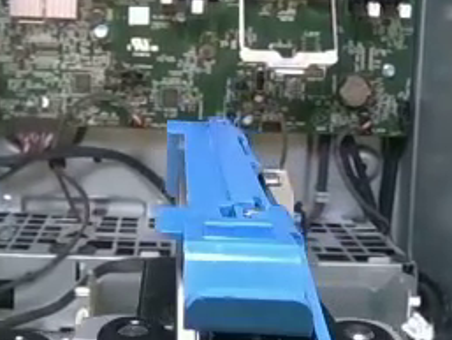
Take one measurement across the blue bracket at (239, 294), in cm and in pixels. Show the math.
Physical span ~ 2.0 cm
Edge pixels: (183, 303), (314, 284)
Apparent span = sqrt((314 - 183)**2 + (303 - 284)**2) = 132 px
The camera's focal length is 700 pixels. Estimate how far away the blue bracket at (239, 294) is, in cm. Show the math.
Depth = focal length * physical span / apparent span = 700 * 2.0 / 132 = 10.6 cm
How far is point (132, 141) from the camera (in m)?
0.493
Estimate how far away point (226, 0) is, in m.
0.473
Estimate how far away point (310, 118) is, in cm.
48.2
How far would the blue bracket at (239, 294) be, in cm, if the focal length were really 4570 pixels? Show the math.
Depth = focal length * physical span / apparent span = 4570 * 2.0 / 132 = 69.2 cm
